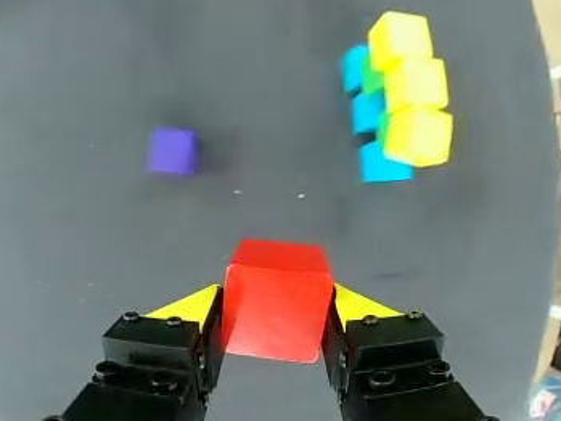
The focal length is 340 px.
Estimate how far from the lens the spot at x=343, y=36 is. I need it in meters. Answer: 0.263 meters
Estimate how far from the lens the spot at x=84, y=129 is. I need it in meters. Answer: 0.243 meters
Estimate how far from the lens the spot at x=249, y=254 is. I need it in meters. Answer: 0.101 meters
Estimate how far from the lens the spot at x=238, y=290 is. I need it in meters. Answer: 0.093 meters
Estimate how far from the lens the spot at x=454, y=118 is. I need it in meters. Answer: 0.278 meters
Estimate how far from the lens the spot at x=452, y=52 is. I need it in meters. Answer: 0.275 meters
